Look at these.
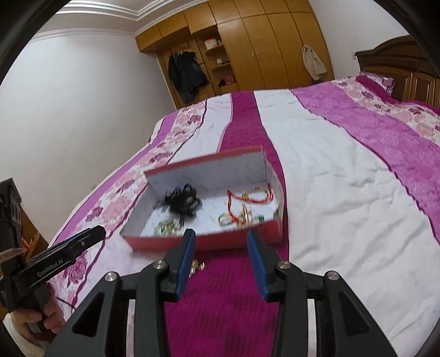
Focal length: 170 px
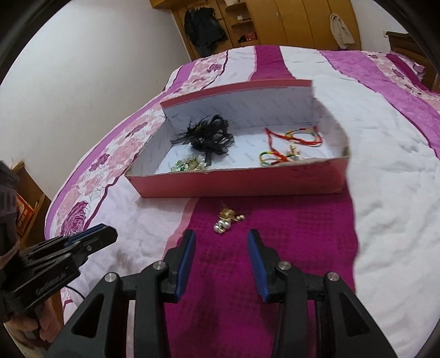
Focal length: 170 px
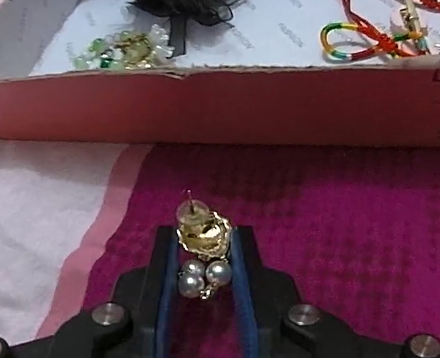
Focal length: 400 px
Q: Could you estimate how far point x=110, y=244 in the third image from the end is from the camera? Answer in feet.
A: 1.0 feet
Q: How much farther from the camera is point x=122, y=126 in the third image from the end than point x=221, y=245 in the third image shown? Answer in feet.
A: 5.6 feet
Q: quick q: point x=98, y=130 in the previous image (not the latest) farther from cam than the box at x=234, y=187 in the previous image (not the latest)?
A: yes
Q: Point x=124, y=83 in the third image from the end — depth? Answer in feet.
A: 5.9 feet
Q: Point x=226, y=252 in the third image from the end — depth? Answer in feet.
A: 0.8 feet
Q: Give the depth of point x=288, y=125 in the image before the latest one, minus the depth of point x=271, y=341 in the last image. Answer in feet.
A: 0.6 feet
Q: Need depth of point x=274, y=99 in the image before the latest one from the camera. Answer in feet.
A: 0.8 feet
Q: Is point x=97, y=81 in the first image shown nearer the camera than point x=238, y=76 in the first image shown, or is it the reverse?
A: point x=97, y=81 in the first image shown
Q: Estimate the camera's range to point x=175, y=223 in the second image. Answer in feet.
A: 0.6 feet
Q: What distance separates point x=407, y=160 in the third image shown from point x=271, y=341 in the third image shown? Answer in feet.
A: 0.3 feet
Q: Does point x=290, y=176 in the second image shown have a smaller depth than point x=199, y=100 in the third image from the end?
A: yes
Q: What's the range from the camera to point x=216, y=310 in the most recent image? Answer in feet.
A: 0.4 feet
